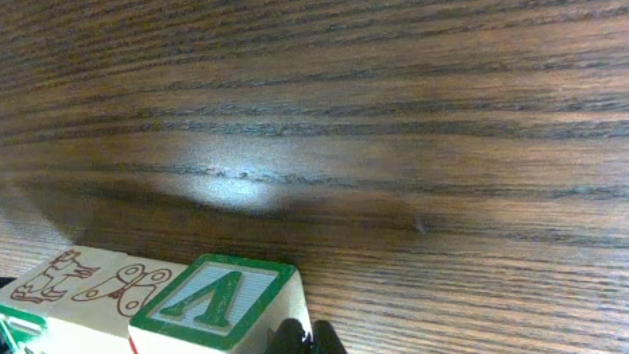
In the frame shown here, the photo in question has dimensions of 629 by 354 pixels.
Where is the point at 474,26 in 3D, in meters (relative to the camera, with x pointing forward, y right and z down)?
(0.069, 0.025, -0.024)

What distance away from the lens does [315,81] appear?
8.5cm

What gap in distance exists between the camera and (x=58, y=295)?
0.116 metres

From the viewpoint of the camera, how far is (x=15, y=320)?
0.385 ft

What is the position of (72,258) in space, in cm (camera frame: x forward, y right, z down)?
(13.7, -7.7, 2.6)

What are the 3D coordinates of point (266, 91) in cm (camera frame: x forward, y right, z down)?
(9.0, -1.0, -1.8)

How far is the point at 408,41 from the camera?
0.244ft

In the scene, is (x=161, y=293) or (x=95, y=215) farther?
(x=95, y=215)

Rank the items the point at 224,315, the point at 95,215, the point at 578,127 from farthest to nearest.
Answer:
the point at 95,215 → the point at 224,315 → the point at 578,127

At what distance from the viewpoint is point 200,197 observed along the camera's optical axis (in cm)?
11.1

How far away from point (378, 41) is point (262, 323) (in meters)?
0.060

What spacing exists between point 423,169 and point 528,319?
0.037 metres

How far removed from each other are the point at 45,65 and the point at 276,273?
0.083m

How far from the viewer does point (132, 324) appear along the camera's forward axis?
0.093 m

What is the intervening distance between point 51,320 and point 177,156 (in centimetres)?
5.2

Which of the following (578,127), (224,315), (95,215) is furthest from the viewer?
(95,215)

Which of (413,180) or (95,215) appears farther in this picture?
(95,215)

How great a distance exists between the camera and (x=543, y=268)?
0.081m

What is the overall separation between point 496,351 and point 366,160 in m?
0.049

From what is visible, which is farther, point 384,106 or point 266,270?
point 266,270

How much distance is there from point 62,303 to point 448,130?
0.104 m

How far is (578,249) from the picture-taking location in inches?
3.02

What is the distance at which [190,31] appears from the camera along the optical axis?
0.301ft
